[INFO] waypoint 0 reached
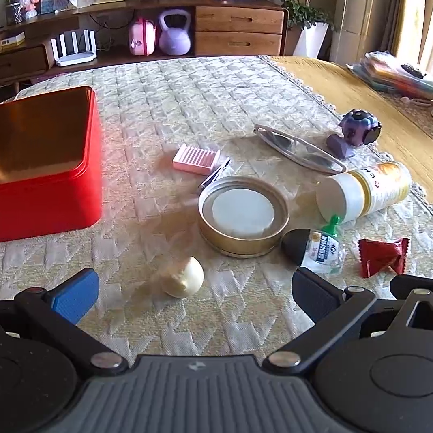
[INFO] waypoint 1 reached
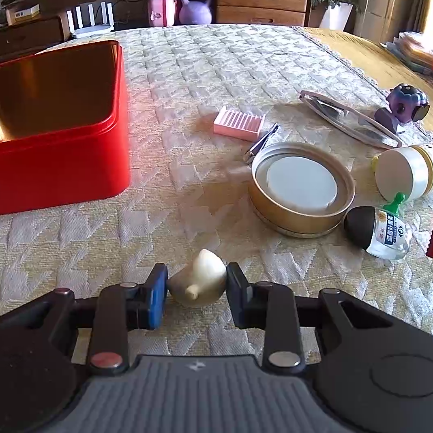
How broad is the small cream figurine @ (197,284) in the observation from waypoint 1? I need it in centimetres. 2.7
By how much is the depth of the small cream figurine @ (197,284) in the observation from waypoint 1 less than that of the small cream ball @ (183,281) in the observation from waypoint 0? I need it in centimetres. 6.7
